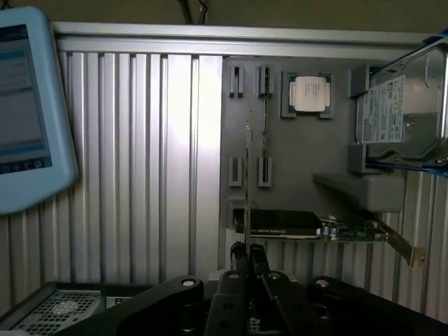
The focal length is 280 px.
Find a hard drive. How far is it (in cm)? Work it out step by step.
Position in the image: (402, 122)
Edge pixels: (401, 57), (401, 166)
Size in the image = 166 - 57 = 109 px
Actual size ≈ 10.4 cm
Depth = focal length · actual size / size in the image = 280 · 10.4 / 109 = 26.7 cm
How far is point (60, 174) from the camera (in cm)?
31.5
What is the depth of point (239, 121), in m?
0.34
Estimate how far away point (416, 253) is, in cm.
24.0
